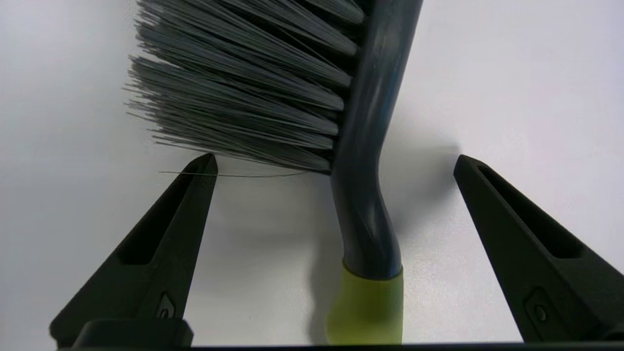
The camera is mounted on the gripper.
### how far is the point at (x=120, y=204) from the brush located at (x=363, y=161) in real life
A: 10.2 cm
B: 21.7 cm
A

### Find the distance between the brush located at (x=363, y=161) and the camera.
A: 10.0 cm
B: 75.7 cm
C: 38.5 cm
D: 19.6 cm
A

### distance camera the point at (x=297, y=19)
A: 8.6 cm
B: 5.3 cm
A

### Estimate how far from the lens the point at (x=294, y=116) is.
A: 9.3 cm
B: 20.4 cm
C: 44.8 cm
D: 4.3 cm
A

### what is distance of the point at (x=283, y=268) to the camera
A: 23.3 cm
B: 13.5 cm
B

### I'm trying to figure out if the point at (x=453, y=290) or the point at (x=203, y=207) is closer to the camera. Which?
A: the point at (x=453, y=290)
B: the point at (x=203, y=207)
B

